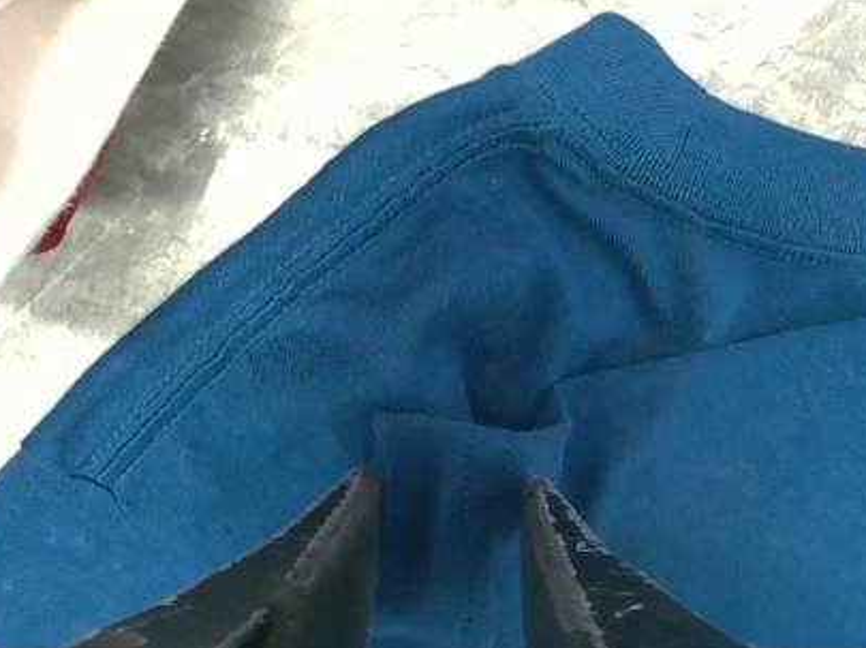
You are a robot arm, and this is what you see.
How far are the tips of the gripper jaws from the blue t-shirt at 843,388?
The fingertips are 9.4 cm from the blue t-shirt at 843,388.
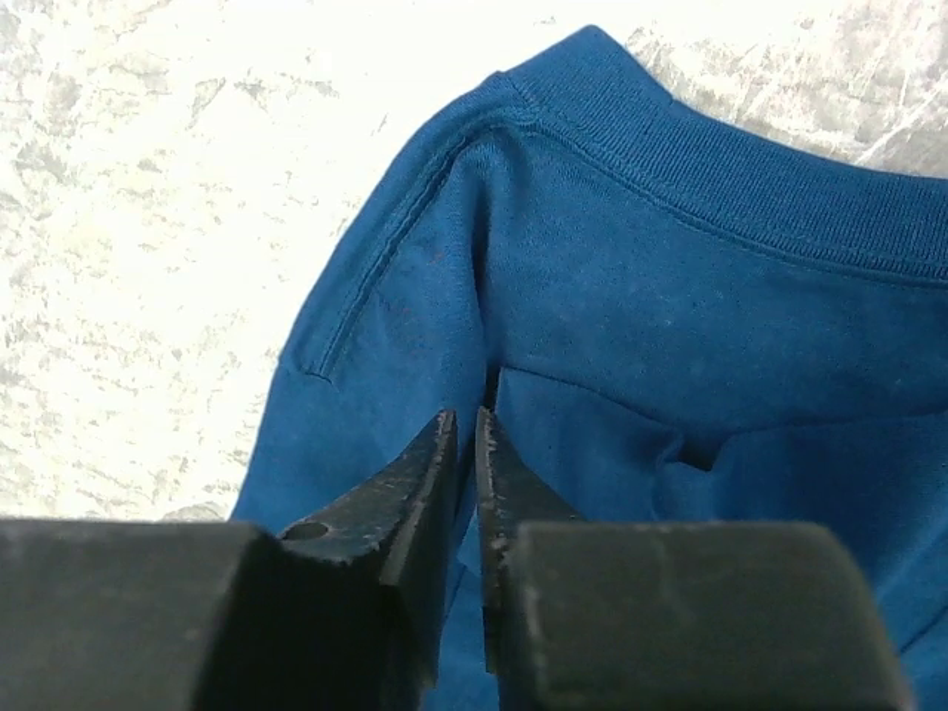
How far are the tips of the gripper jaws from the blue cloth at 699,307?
The fingertips are 7.1 cm from the blue cloth at 699,307.
